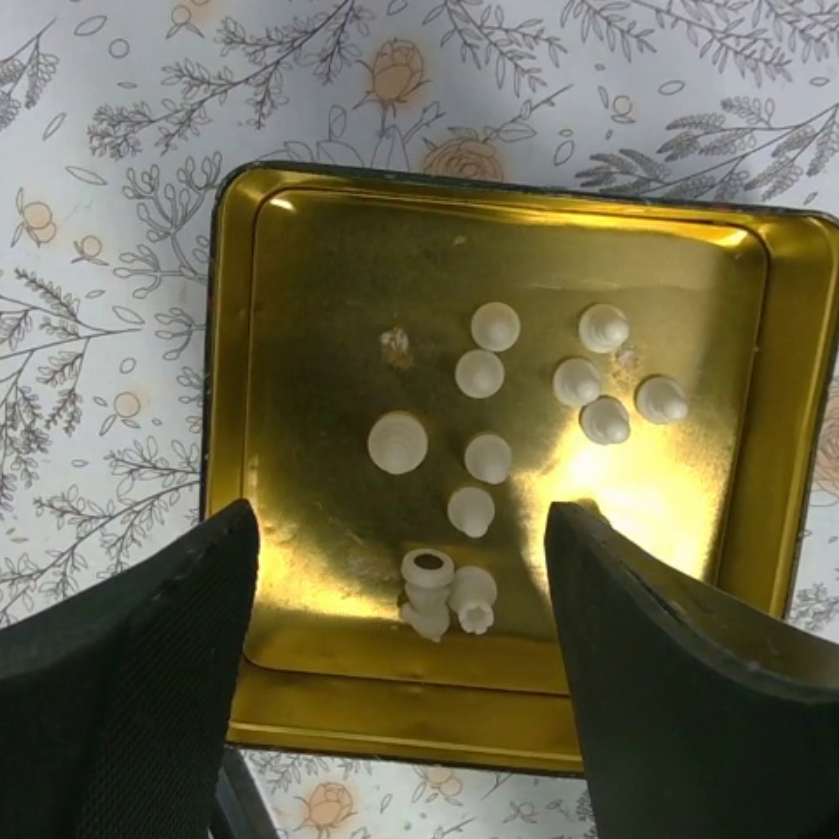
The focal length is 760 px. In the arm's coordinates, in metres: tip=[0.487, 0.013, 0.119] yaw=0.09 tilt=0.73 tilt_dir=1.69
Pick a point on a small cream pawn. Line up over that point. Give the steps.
Small cream pawn: at (603, 331)
Going straight down, the gripper lands at: (413, 437)
Error right in the image: about 0.058 m
Error up in the image: about 0.036 m
Image right, in the arm's axes = (cos(yaw), sin(yaw)) = (cos(0.09), sin(0.09)) = (0.996, 0.090)
Image up, in the arm's axes = (-sin(yaw), cos(yaw)) = (-0.090, 0.996)
Move = error right * image right + error up * image up = 0.058 * (0.996, 0.090) + 0.036 * (-0.090, 0.996) = (0.055, 0.041) m
Goal = tip + move = (0.487, 0.013) + (0.055, 0.041) = (0.542, 0.054) m
Length of the move = sqrt(0.055^2 + 0.041^2) = 0.069 m
Lined up already (within 0.02 m)? 0.069 >= 0.02, so no
